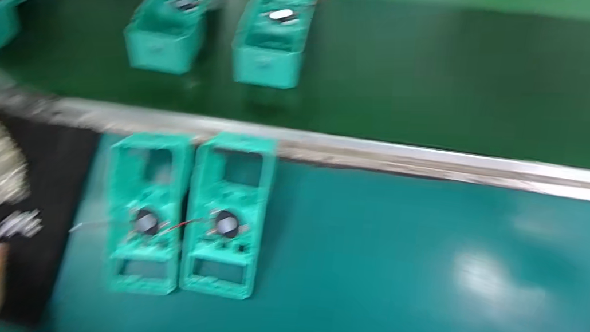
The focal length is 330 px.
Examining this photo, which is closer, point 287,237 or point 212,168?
point 212,168

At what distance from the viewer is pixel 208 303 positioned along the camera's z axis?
52.5 cm

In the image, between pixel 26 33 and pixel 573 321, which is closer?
pixel 573 321

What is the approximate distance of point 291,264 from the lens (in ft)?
2.125

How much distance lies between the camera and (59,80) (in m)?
0.578

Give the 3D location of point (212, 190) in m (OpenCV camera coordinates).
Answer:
(-0.099, 0.030, 0.395)

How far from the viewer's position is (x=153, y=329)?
1.499 ft

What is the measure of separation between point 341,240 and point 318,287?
105 mm

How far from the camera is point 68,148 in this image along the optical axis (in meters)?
0.433

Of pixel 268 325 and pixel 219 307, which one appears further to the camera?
pixel 268 325

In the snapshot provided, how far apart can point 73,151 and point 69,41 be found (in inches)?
10.97

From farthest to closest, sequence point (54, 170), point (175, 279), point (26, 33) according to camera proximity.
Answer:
point (26, 33) → point (54, 170) → point (175, 279)

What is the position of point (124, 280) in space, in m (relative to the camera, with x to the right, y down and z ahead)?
(-0.204, 0.138, 0.393)

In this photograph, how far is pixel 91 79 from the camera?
65.4cm

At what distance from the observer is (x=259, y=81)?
0.438 meters

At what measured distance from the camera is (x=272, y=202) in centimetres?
62.1

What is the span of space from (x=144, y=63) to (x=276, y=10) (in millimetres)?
206

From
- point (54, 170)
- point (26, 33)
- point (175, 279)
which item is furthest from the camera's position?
point (26, 33)

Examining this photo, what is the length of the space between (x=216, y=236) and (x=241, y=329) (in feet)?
0.934

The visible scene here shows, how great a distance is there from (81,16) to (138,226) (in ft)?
1.471

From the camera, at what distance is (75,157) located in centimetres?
43.9

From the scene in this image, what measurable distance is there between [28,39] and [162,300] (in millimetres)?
474

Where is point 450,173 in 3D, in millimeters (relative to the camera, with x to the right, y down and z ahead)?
(202, 10, 425)
